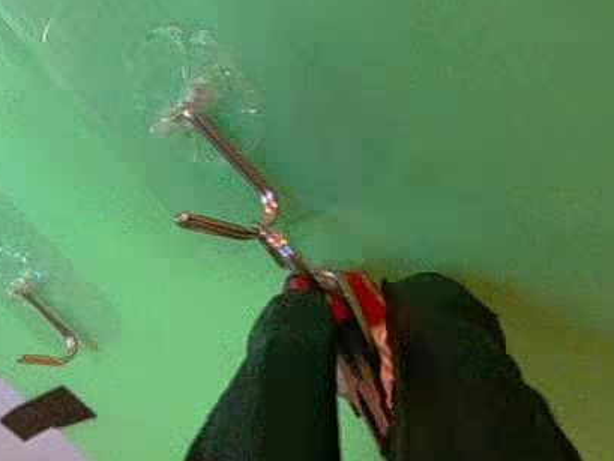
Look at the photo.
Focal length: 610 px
Prompt: Along the viewing direction, how far away is the hook at pixel <234, 156>?
Response: About 102 mm.

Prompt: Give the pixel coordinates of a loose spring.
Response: Loose spring not found.

